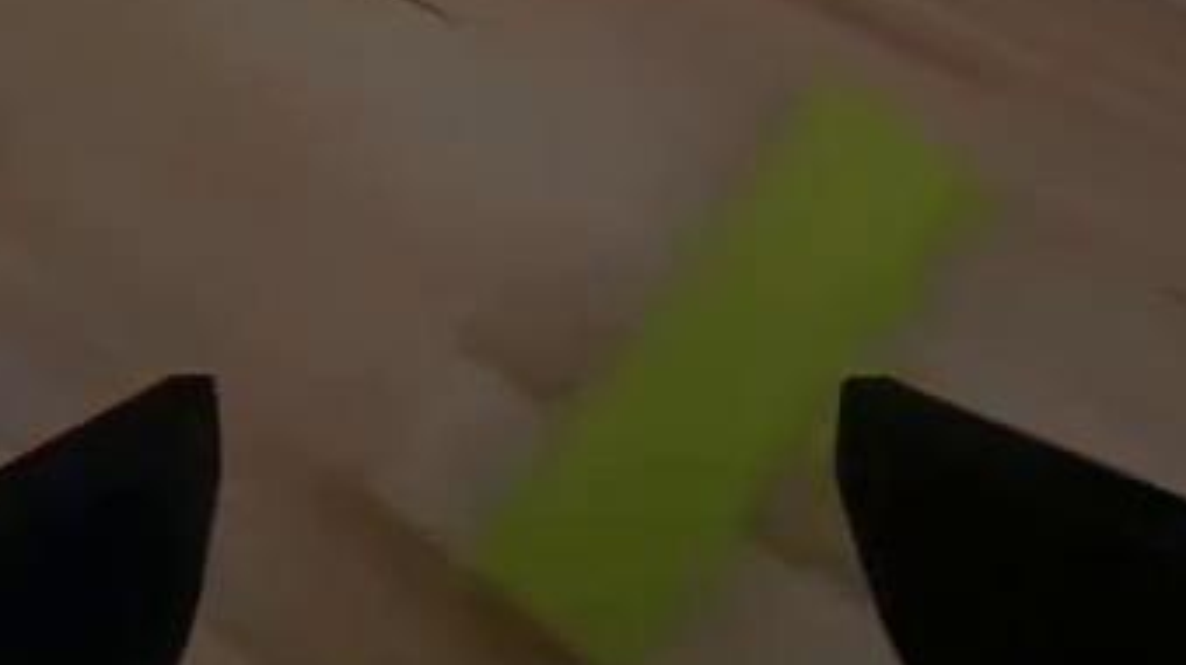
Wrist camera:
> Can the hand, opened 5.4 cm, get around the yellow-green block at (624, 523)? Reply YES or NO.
YES
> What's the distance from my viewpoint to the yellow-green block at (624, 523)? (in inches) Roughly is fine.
5 in
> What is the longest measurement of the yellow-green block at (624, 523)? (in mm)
75 mm
